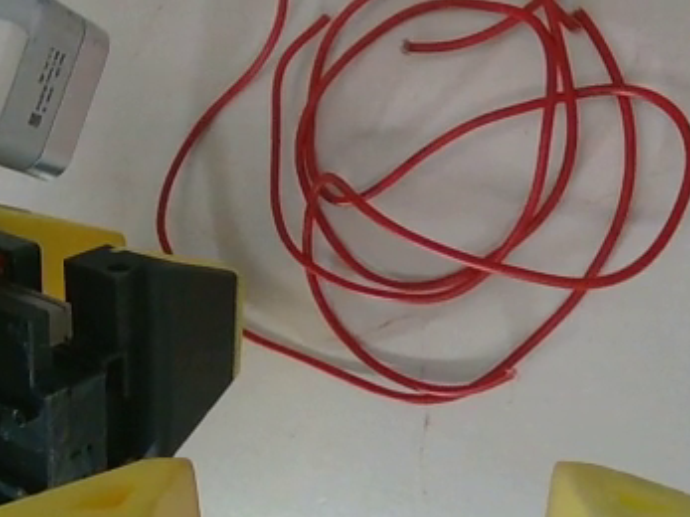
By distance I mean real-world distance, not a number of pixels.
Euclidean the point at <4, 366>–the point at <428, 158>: 140 mm
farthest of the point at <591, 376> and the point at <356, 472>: the point at <356, 472>
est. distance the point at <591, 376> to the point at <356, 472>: 87 mm
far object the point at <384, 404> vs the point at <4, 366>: the point at <384, 404>
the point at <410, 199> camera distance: 258 mm
